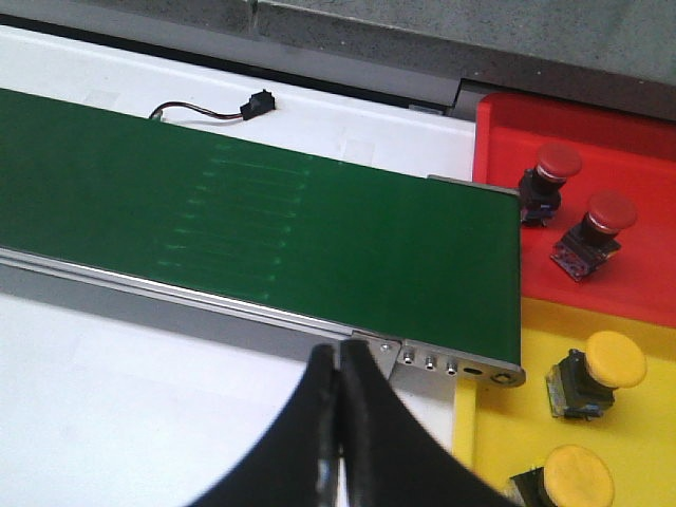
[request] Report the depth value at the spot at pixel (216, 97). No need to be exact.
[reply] 0.57 metres
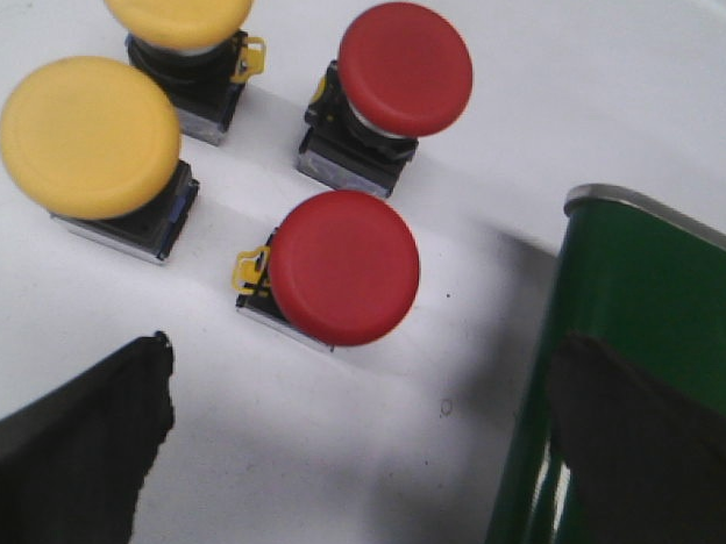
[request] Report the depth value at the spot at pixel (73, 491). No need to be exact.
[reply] 0.08 metres
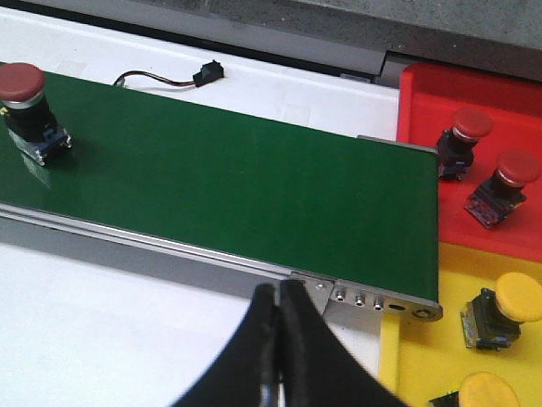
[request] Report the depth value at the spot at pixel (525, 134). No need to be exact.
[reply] 0.54 metres
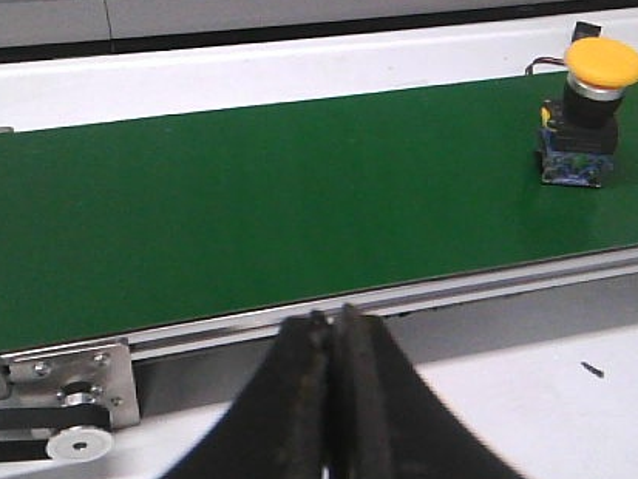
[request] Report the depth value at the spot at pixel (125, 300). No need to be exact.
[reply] 0.35 metres
